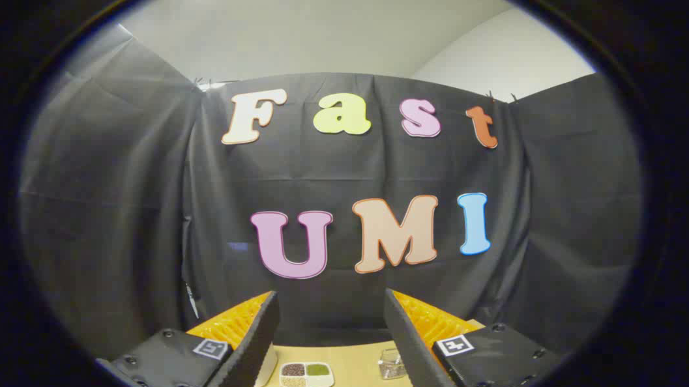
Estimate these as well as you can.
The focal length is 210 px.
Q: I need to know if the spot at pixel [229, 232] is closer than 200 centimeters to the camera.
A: Yep.
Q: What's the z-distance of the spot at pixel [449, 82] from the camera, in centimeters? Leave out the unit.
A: 189.7
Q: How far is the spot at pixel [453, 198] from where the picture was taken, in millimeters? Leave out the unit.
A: 797
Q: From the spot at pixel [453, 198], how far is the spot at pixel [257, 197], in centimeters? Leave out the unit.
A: 75.7
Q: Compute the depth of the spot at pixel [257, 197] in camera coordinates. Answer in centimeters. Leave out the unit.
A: 71.9
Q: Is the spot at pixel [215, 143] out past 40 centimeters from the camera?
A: Yep.
